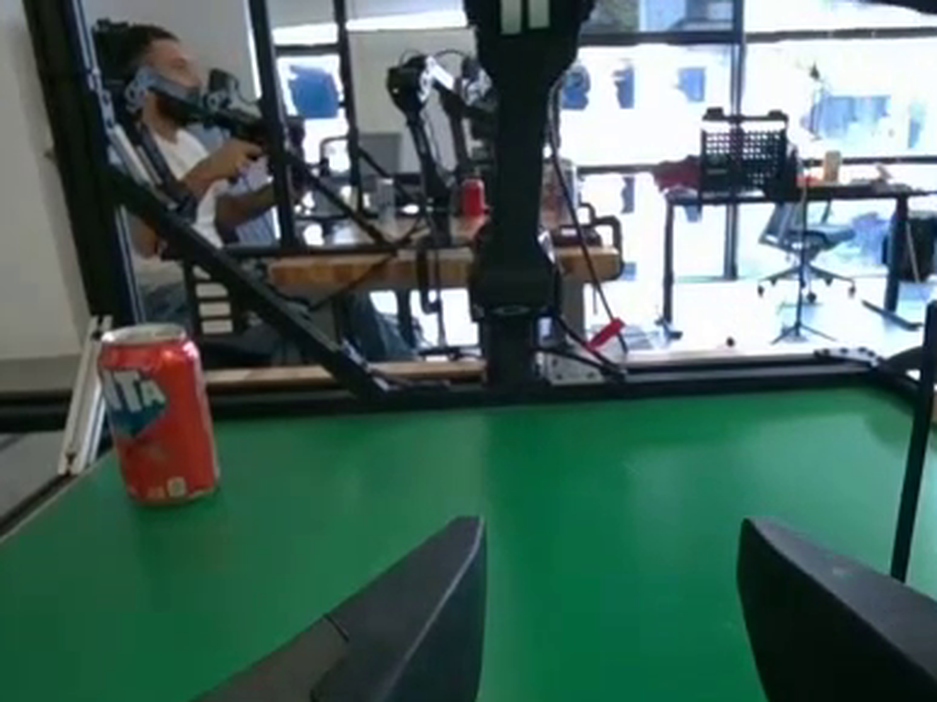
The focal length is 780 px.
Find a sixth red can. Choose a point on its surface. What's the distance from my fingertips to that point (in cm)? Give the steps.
Where the fingertips would meet: at (638, 565), depth ≈ 10.9 cm
Sixth red can: at (153, 415), depth ≈ 55.3 cm
Ahead = object depth − fingertip depth = 55.3 − 10.9 = 44.4 cm
Right of the fingertips ≈ -30.2 cm
Down from the fingertips ≈ -3.1 cm
Straight-line distance = √(ahead² + right² + down²) = √(44.4² + (-30.2)² + (-3.1)²) = 53.8 cm
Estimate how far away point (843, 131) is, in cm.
377.7
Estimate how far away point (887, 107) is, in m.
3.77
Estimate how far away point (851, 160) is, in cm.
381.9
